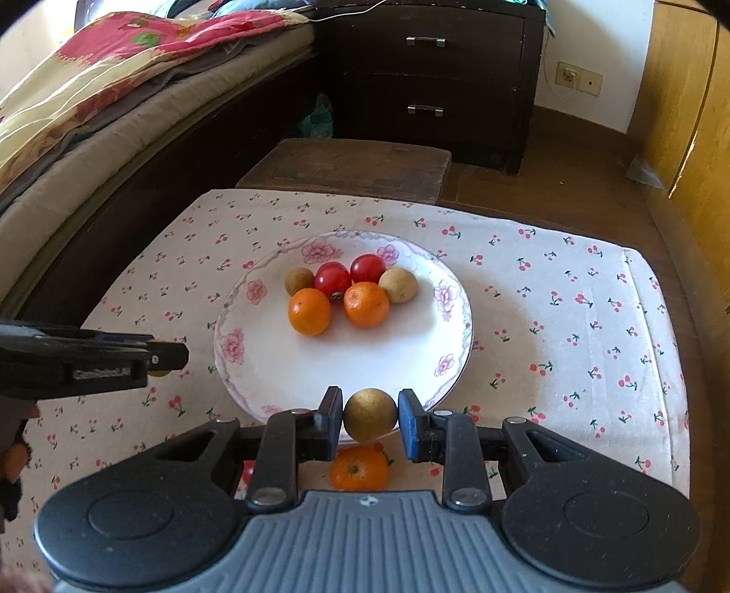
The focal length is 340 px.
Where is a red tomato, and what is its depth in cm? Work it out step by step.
Location: (368, 266)
Edge pixels: (350, 268), (385, 268)
Size in pixels = 385 - 350 = 35 px
Physical size ~ 2.8 cm
Distance from the camera = focal length * physical size / size in pixels = 340 * 2.8 / 35 = 27.2 cm
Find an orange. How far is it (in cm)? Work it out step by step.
Location: (366, 301)
Edge pixels: (362, 282), (370, 327)
Size in pixels = sqrt((370 - 362)**2 + (327 - 282)**2) = 46 px
Physical size ~ 3.4 cm
Distance from the camera = focal length * physical size / size in pixels = 340 * 3.4 / 46 = 25.1 cm
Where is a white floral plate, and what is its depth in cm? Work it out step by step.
Location: (272, 369)
Edge pixels: (214, 332), (471, 314)
Size in pixels = sqrt((471 - 214)**2 + (332 - 314)**2) = 258 px
Physical size ~ 18.7 cm
Distance from the camera = focal length * physical size / size in pixels = 340 * 18.7 / 258 = 24.6 cm
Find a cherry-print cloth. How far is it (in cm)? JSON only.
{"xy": [574, 349], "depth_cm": 24.1}
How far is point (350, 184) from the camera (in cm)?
40.5
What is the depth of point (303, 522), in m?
0.050
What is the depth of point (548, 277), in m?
0.290
